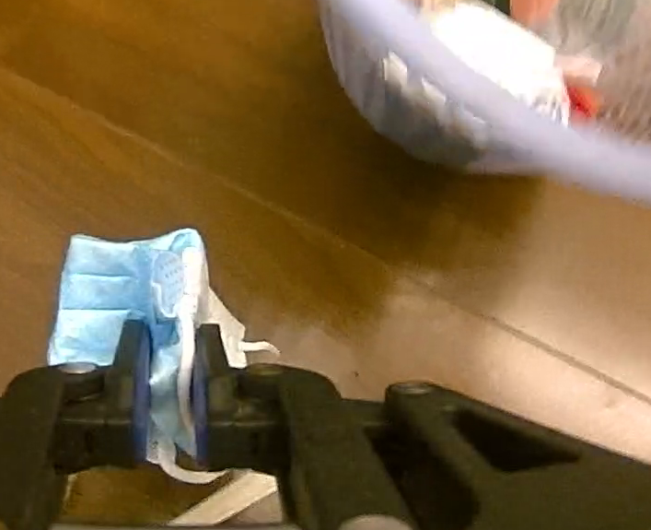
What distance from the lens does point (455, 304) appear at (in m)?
0.32

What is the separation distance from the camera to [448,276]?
328 millimetres

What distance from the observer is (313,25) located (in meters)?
0.38

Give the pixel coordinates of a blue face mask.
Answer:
(102, 297)

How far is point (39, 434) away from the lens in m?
0.08

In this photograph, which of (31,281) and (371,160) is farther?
(371,160)

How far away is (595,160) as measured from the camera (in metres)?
0.15

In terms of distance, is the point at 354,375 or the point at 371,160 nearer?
the point at 354,375

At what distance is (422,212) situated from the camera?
0.34 metres

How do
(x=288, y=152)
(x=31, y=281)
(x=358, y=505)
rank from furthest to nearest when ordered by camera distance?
1. (x=288, y=152)
2. (x=31, y=281)
3. (x=358, y=505)

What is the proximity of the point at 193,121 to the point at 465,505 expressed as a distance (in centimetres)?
29.1

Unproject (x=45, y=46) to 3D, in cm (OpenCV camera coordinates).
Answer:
(-15.0, -11.8, 33.7)

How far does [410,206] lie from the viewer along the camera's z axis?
1.114 feet

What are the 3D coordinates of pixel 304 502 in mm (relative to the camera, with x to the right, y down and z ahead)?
(-1, 26, 74)

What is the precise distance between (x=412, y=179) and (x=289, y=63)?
0.302 ft

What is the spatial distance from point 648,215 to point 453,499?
345 millimetres

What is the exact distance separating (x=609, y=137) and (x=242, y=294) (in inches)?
7.37

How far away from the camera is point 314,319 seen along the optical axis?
30.6 centimetres
